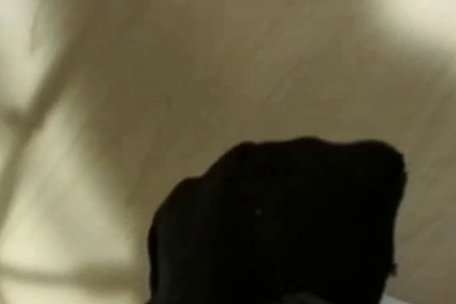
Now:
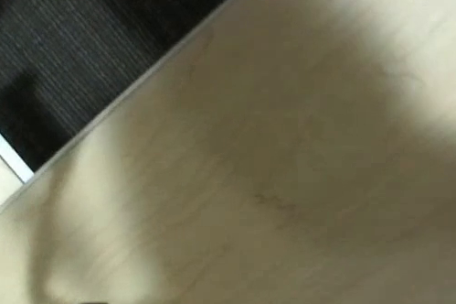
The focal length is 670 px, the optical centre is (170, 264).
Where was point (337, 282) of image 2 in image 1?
out of view
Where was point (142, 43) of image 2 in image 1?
out of view
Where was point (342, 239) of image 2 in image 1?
out of view
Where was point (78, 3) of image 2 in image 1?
out of view
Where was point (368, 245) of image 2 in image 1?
out of view
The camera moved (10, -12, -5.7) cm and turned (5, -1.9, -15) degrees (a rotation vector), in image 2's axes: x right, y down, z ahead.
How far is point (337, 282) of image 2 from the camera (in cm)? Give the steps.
In image 1: out of view, so can't triangulate
Depth by eye ≈ 35.6 cm
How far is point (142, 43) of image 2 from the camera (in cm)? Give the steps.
In image 1: out of view, so can't triangulate
Depth by eye ≈ 105.5 cm
